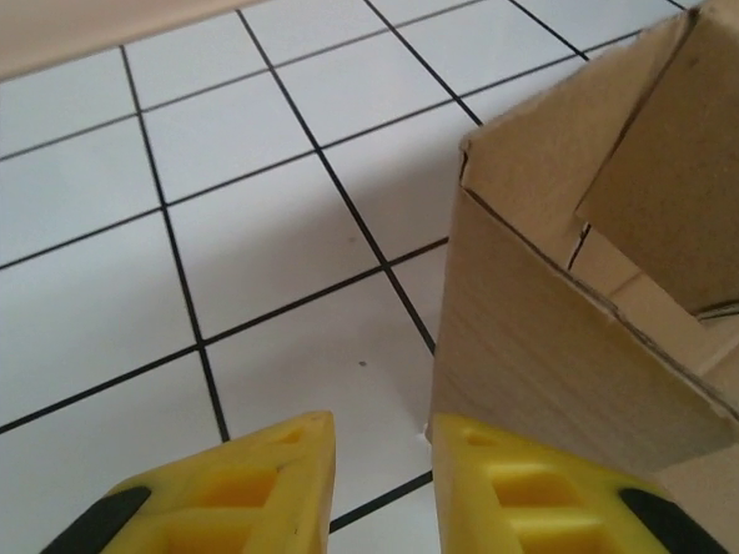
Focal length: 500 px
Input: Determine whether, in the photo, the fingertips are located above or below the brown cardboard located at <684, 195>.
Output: below
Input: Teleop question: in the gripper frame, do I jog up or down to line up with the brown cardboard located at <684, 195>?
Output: up
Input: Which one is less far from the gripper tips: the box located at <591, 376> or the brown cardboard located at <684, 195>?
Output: box
